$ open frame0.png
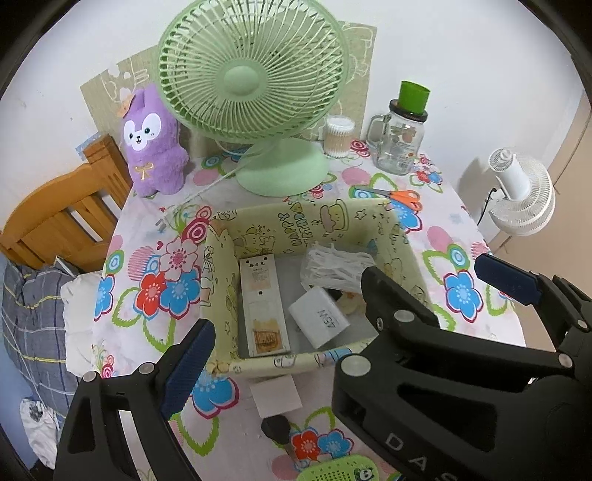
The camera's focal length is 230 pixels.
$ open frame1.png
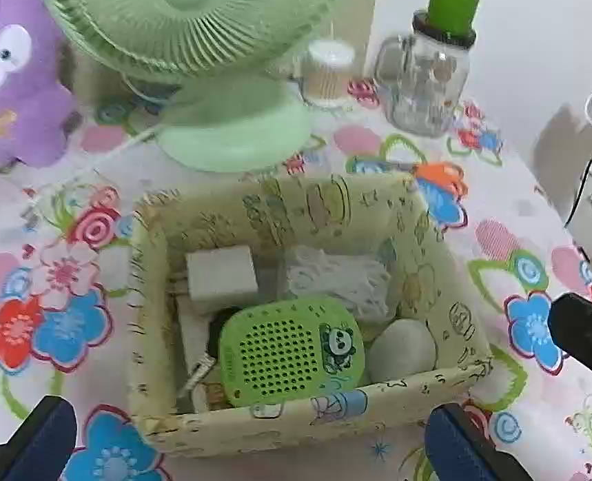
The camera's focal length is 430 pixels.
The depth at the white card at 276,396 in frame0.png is 20.1 cm.
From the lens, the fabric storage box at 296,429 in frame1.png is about 20.2 cm away.
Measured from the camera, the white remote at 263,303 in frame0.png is 24.7 cm away.
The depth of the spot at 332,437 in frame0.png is 19.4 cm.
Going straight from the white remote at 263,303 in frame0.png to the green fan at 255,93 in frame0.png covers 22.7 cm.
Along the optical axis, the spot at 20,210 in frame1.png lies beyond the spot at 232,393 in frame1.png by 12.3 cm.
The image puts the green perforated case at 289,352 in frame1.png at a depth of 26.3 cm.
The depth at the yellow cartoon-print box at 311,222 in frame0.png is 24.9 cm.
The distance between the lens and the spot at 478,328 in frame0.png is 24.7 cm.
